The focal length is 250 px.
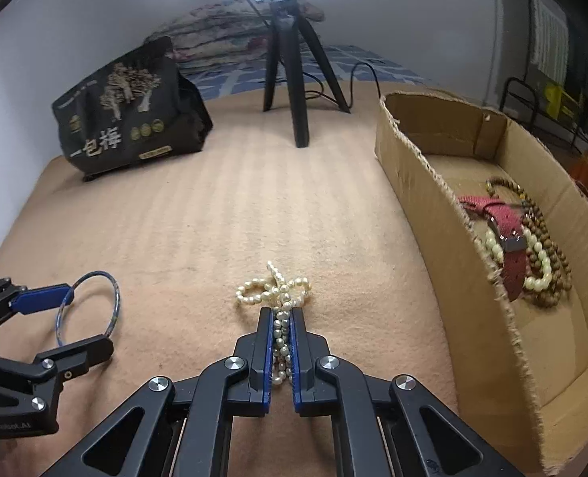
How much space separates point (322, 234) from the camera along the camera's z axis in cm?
16.3

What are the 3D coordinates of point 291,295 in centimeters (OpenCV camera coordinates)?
(-0.1, 3.1, 13.0)

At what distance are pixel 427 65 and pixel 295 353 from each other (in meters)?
1.855

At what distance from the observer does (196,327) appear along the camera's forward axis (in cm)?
12.7

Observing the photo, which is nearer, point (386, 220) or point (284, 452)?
point (284, 452)

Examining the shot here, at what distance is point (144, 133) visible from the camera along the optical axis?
0.777 ft

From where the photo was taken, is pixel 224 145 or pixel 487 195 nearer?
pixel 487 195

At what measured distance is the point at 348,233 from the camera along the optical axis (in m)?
0.161

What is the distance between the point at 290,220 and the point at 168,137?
0.190 metres

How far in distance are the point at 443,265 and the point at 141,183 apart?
0.289m

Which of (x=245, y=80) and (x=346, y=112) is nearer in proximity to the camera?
(x=346, y=112)

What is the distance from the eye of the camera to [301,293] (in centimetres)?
13.1

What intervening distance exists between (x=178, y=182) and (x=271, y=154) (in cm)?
9.9

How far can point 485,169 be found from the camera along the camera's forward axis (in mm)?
193

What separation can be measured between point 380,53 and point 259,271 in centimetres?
163.7

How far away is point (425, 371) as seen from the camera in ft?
0.328

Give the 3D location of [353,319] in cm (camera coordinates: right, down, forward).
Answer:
(3.2, 4.3, 12.3)

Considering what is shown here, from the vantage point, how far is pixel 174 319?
0.130 m

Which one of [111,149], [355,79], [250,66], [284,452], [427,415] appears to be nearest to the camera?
[427,415]

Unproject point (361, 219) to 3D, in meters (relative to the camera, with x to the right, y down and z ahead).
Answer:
(0.048, -0.014, 0.169)

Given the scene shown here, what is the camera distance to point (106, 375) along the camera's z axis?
4.08 inches

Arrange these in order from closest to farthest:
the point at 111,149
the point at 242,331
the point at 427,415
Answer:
the point at 427,415
the point at 242,331
the point at 111,149

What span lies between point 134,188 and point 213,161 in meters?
0.098
